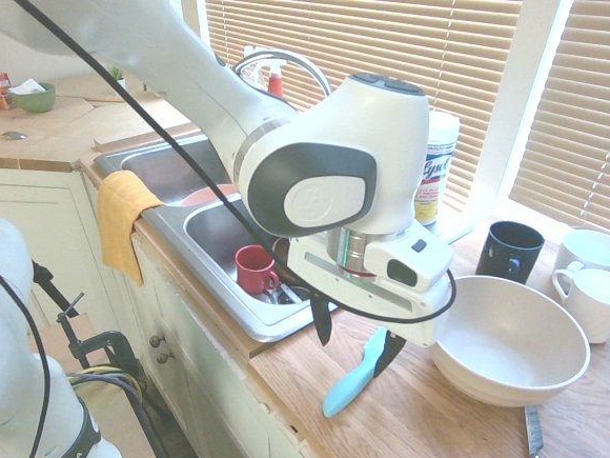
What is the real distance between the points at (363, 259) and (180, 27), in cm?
25.8
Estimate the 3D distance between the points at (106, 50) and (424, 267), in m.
0.310
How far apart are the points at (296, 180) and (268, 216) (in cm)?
3.9
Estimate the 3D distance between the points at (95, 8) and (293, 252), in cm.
33.1
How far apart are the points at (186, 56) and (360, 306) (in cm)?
30.8
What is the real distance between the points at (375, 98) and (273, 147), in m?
0.090
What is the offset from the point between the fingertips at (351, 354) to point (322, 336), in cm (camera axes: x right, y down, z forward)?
-3.8, -2.2, 0.9
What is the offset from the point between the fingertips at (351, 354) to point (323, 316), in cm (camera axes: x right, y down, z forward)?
-3.9, -5.2, -1.2
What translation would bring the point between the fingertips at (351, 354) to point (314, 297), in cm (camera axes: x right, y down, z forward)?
-5.0, -7.7, -1.7
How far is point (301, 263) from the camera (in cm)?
51.2
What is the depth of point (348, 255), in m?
0.415
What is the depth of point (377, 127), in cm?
33.5
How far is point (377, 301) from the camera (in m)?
0.452
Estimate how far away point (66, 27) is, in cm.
23.3
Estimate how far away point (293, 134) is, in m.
0.328
